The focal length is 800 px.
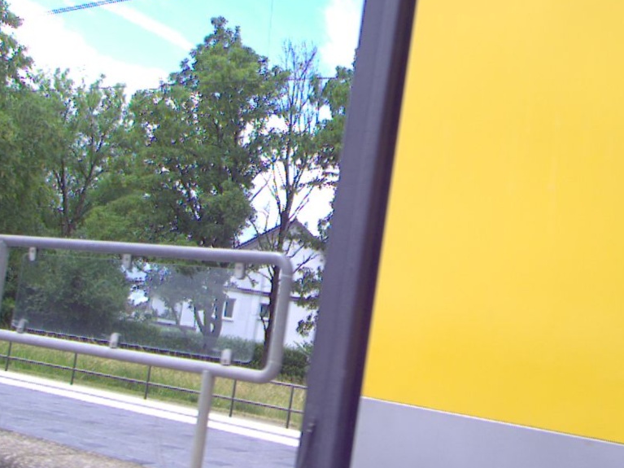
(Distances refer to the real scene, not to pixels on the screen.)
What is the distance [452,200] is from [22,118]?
1225 inches

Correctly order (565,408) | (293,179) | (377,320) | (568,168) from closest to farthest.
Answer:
1. (565,408)
2. (568,168)
3. (377,320)
4. (293,179)

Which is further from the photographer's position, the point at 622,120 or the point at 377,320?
the point at 377,320

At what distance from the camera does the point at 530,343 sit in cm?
237

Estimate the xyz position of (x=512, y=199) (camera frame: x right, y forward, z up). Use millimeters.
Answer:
(622, 2488, 102)

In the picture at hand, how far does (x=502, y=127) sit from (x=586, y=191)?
0.34 meters

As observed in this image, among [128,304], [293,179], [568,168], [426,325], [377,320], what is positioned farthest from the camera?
[128,304]

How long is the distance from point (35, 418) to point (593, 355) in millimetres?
3429

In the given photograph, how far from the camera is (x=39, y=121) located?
31398 mm

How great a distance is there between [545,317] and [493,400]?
288mm

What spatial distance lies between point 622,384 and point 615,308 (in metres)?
0.21

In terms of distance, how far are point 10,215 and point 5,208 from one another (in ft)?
1.13

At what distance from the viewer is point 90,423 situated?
4705 mm

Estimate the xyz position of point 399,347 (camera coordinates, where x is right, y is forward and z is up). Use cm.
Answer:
(29, 260, -36)

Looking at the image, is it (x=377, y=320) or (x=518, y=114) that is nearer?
(x=518, y=114)

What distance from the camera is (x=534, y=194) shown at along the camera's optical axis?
2.46m

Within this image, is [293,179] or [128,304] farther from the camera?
[128,304]

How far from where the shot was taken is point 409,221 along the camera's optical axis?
2.67m

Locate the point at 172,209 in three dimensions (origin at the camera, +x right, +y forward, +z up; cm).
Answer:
(-491, 2919, 79)

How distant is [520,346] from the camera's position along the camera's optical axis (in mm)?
2389

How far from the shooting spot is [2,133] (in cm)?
2839

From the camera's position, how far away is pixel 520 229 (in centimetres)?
244

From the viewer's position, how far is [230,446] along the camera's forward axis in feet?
14.7
